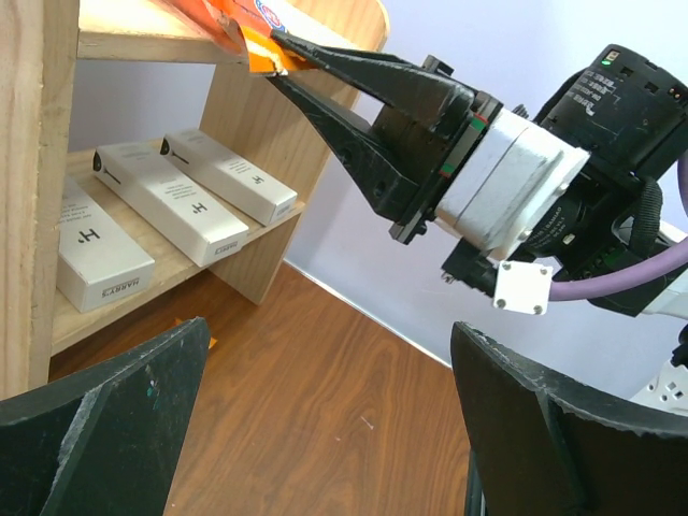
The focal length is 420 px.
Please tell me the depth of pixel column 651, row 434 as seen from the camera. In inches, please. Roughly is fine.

2 in

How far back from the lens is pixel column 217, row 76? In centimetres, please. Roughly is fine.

57 cm

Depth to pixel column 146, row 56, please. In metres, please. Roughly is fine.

0.21 m

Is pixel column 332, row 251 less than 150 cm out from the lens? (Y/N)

Y

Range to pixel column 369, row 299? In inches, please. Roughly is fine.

35 in

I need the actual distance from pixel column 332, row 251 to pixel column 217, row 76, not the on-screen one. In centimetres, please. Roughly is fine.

40 cm

